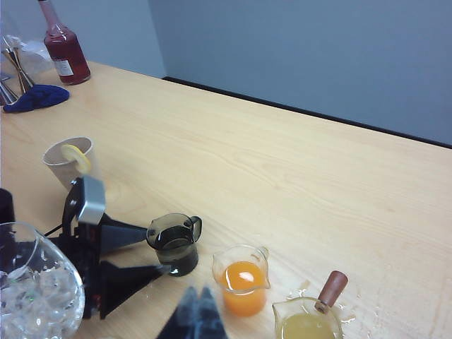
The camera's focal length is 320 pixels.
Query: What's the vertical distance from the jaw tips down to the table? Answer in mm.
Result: 271
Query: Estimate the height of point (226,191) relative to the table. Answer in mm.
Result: 0
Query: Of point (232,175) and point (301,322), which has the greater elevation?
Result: point (301,322)
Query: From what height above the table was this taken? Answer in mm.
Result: 358
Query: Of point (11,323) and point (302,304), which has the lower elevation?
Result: point (302,304)
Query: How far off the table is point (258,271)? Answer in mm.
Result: 41
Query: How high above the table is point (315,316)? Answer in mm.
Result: 30
